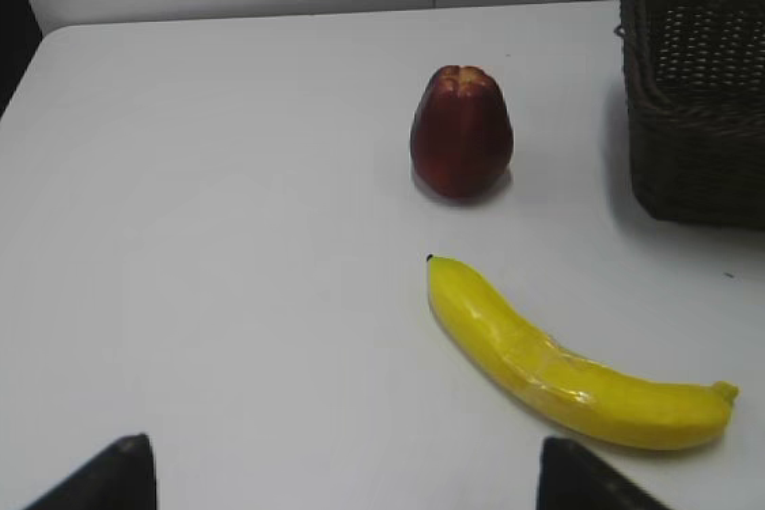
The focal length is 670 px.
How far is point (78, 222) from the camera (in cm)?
50.6
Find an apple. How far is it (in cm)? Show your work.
Position in the image: (459, 131)
Endpoints: (461, 65), (461, 201)
Size in the image = 201 - 65 = 136 px
Real size ≈ 9.6 cm
Depth = focal length × real size / size in the image = 670 × 9.6 / 136 = 47.3 cm
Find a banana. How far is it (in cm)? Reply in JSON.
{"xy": [567, 374], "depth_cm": 36.5}
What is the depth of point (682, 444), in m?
0.353
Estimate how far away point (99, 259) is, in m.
0.481
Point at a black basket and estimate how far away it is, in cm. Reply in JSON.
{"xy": [697, 117], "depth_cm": 39.5}
